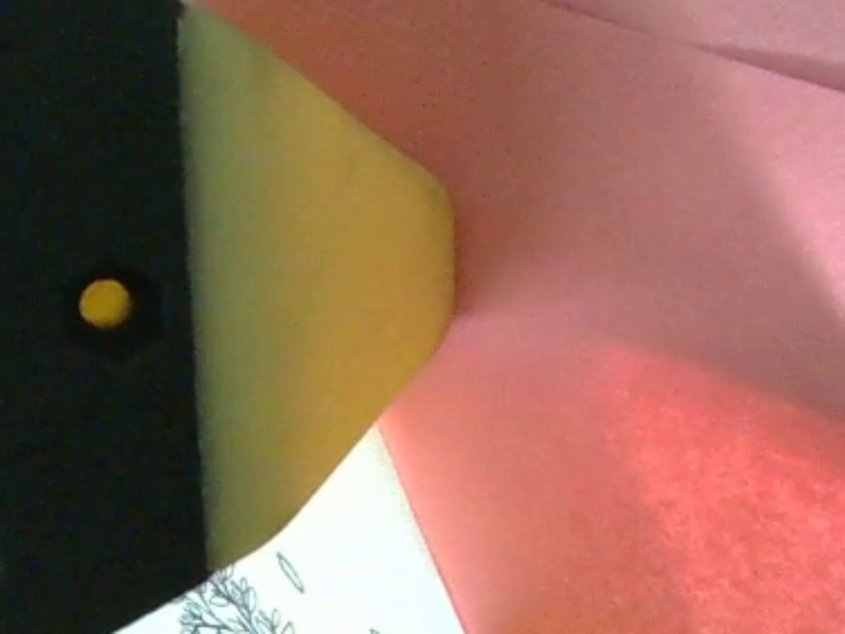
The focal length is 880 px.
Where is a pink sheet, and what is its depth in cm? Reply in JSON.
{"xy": [771, 309], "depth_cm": 7.3}
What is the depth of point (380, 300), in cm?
7.1
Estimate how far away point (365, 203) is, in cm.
6.7
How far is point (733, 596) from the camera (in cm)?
7.9
